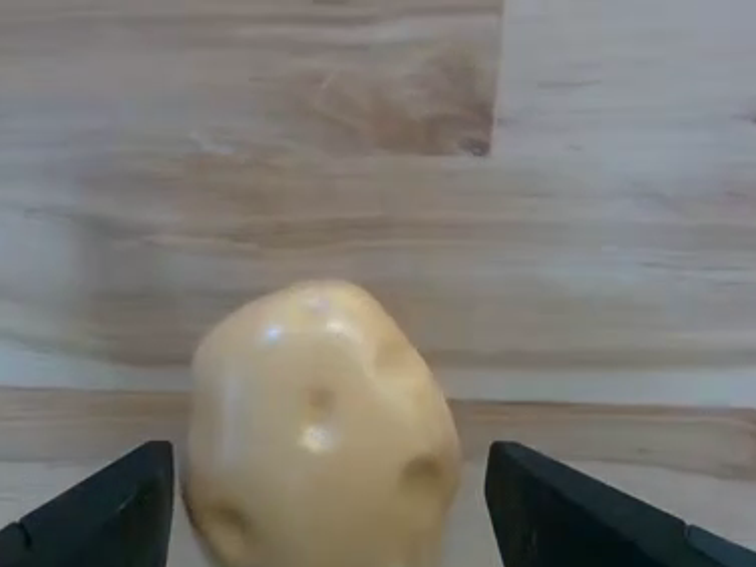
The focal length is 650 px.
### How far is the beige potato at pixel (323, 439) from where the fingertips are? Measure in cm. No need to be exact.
approximately 1cm

